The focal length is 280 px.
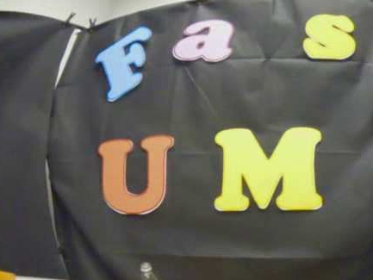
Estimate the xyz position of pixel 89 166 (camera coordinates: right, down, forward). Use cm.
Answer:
(-40.2, 8.7, 106.6)

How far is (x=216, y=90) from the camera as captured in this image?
3.286ft

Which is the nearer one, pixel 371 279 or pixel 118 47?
pixel 371 279

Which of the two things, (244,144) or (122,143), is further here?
(122,143)

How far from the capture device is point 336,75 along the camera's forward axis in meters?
0.88

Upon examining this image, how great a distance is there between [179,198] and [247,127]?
358 mm

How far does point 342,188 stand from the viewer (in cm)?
76.4

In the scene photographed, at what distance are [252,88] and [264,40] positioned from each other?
24.7cm

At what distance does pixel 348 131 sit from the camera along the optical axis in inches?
31.99

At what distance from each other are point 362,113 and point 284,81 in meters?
0.30

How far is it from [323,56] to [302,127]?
1.110 feet

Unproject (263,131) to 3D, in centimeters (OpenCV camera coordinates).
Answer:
(25.8, -3.5, 92.0)

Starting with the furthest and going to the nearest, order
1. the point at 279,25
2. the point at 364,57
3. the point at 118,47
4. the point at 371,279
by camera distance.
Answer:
the point at 118,47, the point at 279,25, the point at 364,57, the point at 371,279

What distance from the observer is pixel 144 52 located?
44.30 inches

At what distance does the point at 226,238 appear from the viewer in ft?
2.81

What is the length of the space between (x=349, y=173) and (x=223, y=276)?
23.03 inches

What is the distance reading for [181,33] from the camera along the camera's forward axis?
1.11 meters

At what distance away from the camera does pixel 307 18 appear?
0.97 m

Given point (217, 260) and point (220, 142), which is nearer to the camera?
point (217, 260)

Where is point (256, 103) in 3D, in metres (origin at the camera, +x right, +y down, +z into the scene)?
(0.233, -0.146, 0.947)

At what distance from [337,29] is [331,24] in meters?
0.04

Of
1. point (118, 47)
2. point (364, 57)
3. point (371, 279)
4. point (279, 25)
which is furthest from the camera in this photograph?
point (118, 47)

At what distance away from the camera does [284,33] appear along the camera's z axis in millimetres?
980
